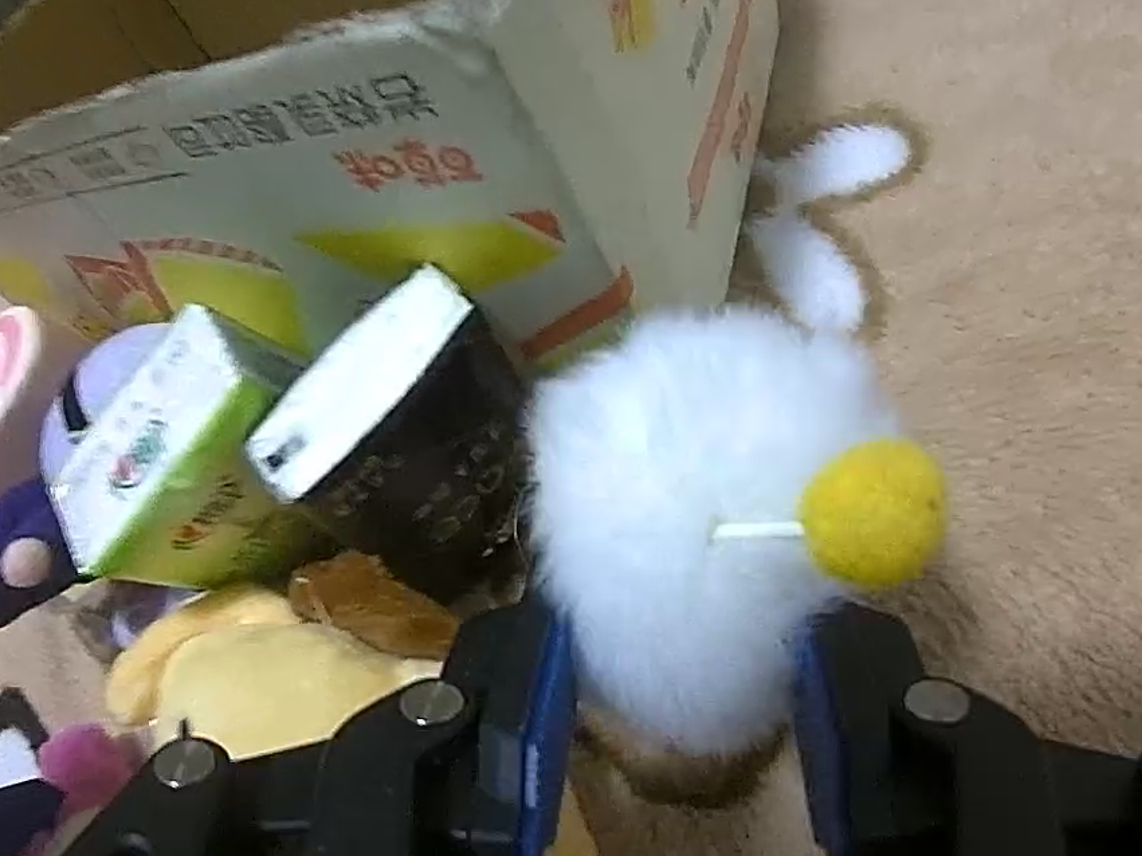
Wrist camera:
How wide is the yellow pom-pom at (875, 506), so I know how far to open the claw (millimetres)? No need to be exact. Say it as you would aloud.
Fifteen millimetres
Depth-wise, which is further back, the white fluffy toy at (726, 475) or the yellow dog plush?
The yellow dog plush
